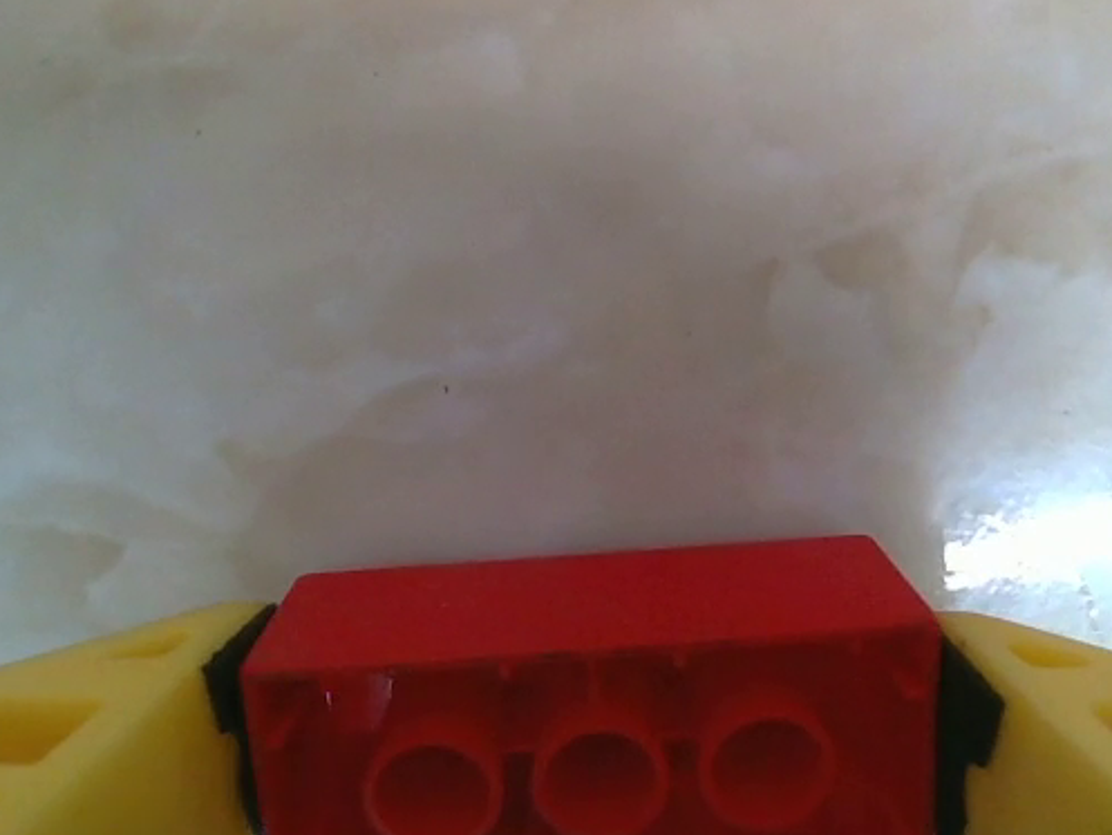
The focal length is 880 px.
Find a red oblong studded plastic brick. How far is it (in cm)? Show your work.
Position in the image: (708, 701)
Opposite edges: (247, 698), (934, 698)
Span in the image = 934 - 247 = 687 px
True span ≈ 6.2 cm
Distance from the camera = focal length · true span / span in the image = 880 · 6.2 / 687 = 7.9 cm
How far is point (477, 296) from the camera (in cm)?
9.6
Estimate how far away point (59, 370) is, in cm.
9.7
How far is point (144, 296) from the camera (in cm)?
9.5
